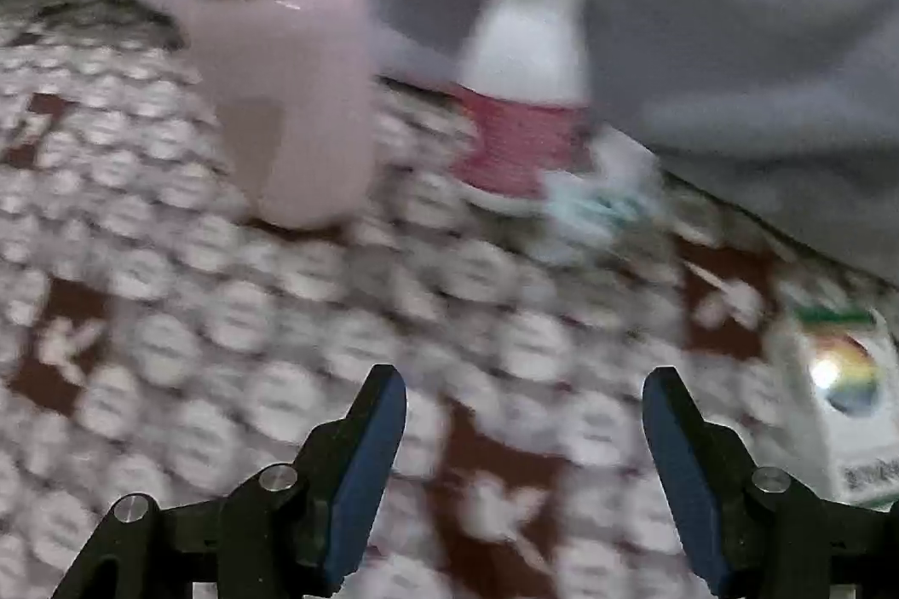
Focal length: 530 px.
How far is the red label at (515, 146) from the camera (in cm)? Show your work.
Physical size ≈ 4.0 cm
Opposite edges: (473, 140), (574, 156)
Size in the image = √((574 − 473)² + (156 − 140)²) = 102 px
Depth = focal length × physical size ÷ size in the image = 530 × 4.0 ÷ 102 = 20.8 cm
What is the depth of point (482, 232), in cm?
22.4
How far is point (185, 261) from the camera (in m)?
0.19
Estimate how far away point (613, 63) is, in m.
0.21
